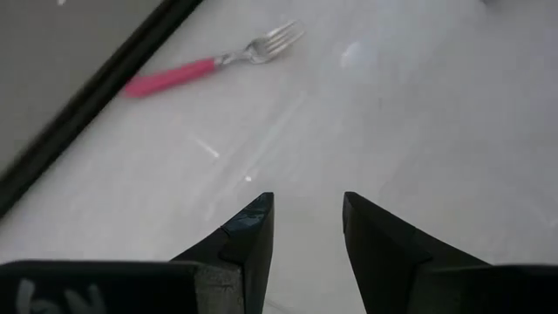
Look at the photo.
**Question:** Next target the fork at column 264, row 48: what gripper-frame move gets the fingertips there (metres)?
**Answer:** Left by 0.029 meters, up by 0.064 meters, forward by 0.229 meters.

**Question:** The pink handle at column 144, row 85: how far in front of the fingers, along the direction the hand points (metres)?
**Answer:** 0.192 meters.

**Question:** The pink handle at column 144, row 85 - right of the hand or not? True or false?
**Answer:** False.

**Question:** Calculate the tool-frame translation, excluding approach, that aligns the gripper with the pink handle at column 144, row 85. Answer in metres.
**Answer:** Left by 0.148 meters, up by 0.029 meters.

